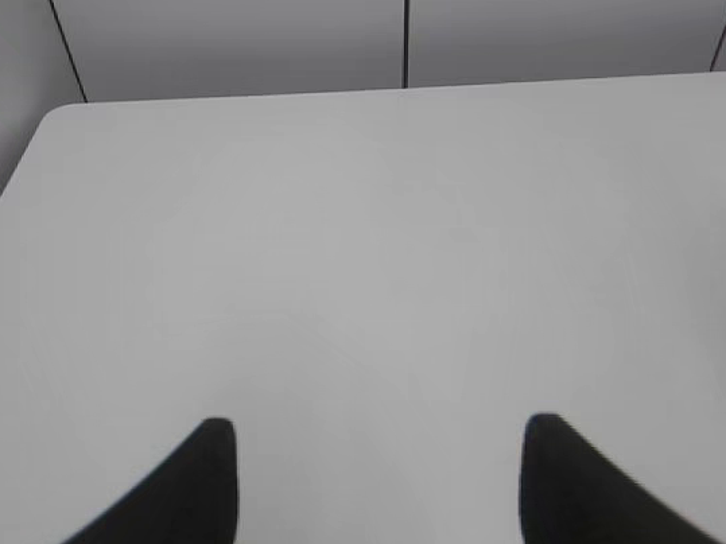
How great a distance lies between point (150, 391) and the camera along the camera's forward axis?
17.67 inches

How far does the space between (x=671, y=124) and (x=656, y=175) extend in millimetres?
101

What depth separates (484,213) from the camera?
1.930 feet

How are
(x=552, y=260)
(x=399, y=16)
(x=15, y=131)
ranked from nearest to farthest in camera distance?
(x=552, y=260) < (x=15, y=131) < (x=399, y=16)

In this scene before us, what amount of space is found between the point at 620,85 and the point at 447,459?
0.534 meters

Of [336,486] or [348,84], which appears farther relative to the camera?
[348,84]

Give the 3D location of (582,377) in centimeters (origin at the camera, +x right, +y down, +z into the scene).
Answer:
(15.1, 7.3, 45.8)

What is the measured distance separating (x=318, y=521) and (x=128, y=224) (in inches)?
12.66

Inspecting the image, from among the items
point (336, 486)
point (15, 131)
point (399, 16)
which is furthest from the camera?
point (399, 16)

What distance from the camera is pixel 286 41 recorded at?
2.486 ft

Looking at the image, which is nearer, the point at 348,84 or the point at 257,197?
the point at 257,197

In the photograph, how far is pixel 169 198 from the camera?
60.3 centimetres

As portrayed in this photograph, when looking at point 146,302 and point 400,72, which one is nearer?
point 146,302

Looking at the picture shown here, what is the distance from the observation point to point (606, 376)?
1.505 feet

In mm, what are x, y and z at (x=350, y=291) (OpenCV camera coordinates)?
(-9, 15, 516)

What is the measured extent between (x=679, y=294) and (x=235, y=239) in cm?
36.0

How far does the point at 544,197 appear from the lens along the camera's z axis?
1.982ft

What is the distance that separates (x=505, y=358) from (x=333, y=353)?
0.122 m

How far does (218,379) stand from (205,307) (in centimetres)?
7.1

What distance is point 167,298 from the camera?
1.681 feet

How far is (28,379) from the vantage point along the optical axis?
0.456 m

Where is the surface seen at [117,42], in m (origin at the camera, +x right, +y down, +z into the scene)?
(-0.273, -0.256, 0.744)

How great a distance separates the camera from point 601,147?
2.184 ft
